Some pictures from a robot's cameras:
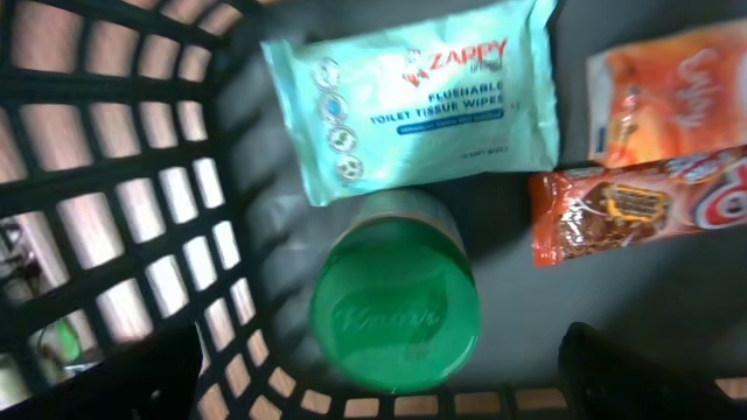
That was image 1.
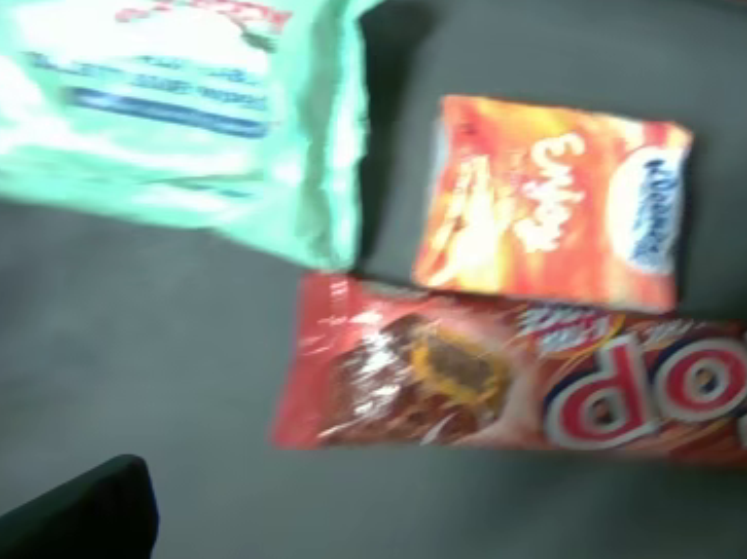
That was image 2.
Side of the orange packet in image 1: right.
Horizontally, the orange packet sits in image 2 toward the right.
